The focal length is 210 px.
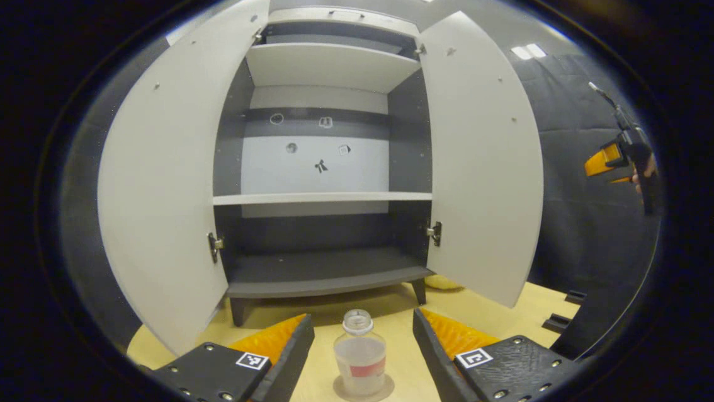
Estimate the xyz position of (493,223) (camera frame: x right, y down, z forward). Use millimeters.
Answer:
(216, 36, 264)

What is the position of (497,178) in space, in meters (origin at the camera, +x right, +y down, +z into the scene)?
(0.216, -0.044, 0.253)

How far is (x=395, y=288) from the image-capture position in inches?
21.61

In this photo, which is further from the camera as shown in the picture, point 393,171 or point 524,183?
point 393,171

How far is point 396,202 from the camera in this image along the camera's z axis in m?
0.618

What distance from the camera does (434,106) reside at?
40.7 centimetres

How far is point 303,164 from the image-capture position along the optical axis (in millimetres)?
636

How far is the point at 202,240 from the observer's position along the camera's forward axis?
26.1 centimetres

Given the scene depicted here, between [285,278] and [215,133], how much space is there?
40.1cm

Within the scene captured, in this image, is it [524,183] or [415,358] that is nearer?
[524,183]

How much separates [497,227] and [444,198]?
0.152 meters

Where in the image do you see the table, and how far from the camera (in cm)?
(394,311), 43.4 cm

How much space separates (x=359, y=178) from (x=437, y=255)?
1.289 ft

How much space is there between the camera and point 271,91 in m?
0.587

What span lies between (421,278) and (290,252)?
403mm

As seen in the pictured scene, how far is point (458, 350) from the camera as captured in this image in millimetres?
70

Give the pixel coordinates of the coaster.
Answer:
(385,390)

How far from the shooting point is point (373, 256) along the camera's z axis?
1.832ft

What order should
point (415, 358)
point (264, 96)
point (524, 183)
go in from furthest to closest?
point (264, 96), point (415, 358), point (524, 183)

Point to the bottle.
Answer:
[361,359]
